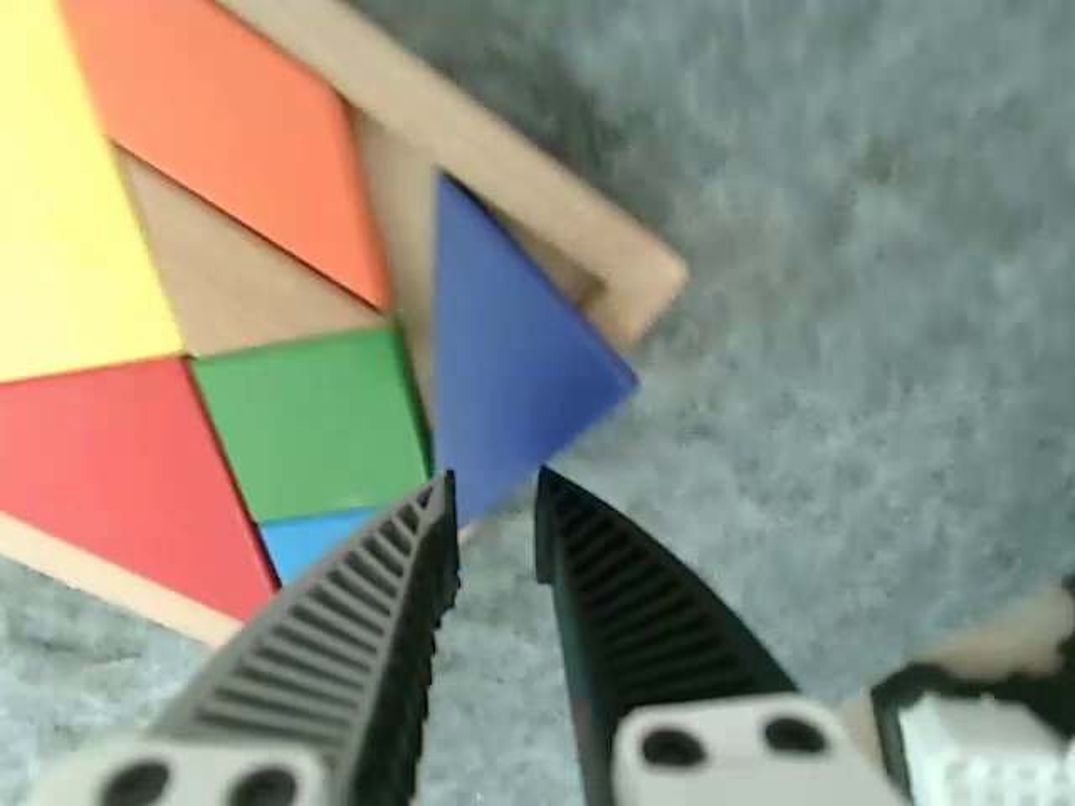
<question>Estimate depth: the green square.</question>
<answer>5.3 inches</answer>
<question>the green square, width</question>
<answer>1.4 inches</answer>
